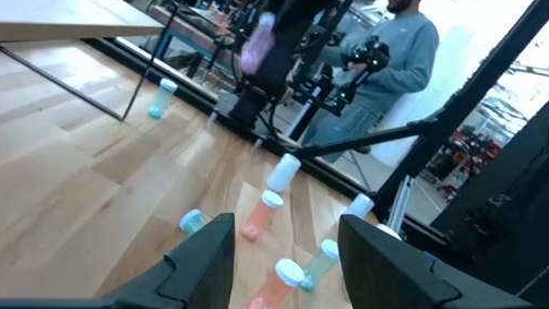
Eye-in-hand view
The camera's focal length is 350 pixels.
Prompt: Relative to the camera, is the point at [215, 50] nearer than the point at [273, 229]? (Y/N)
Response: N

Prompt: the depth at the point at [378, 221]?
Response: 78.2cm

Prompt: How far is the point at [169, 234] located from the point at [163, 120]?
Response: 28.2cm

